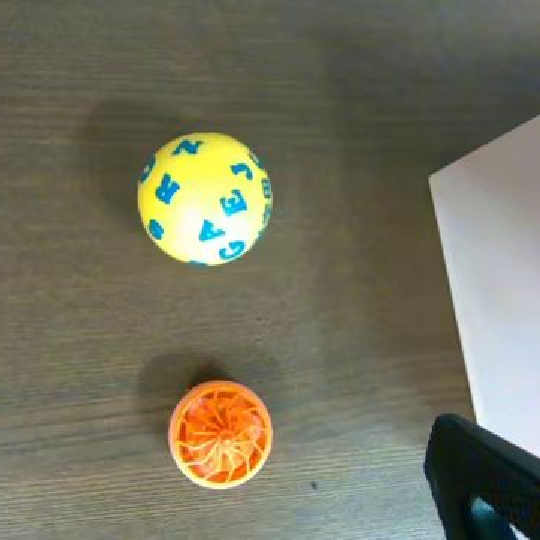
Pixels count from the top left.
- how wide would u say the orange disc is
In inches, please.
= 2.0
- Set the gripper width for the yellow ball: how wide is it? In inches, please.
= 2.5
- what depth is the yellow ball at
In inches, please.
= 8.5
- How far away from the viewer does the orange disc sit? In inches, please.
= 9.3
